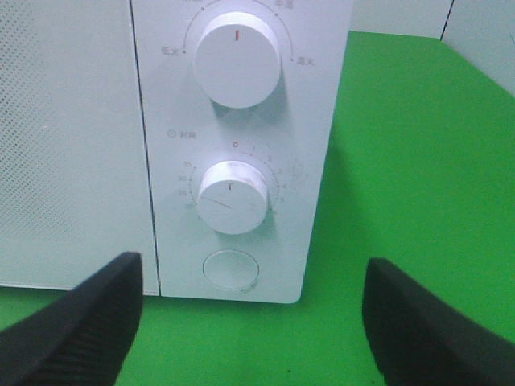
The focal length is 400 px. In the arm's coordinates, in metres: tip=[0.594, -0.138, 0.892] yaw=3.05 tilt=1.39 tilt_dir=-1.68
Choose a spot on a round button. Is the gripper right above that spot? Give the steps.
Round button: pixel (232, 270)
Where the gripper would land: below the picture
Error right in the picture ≈ -0.005 m
Error up in the picture ≈ 0.099 m
Picture right, in the arm's axes = (cos(yaw), sin(yaw)) = (cos(3.05), sin(3.05)) = (-0.996, 0.091)
Picture up, in the arm's axes = (-sin(yaw), cos(yaw)) = (-0.091, -0.996)
Move = error right × picture right + error up × picture up = -0.005 × (-0.996, 0.091) + 0.099 × (-0.091, -0.996) = (-0.004, -0.099) m
Target = tip + move = (0.594, -0.138) + (-0.004, -0.099) = (0.590, -0.237) m
Distance to move = √((-0.004)² + (-0.099)²) = 0.099 m
Lined up (within 0.02 m)? 0.099 ≥ 0.02, so no
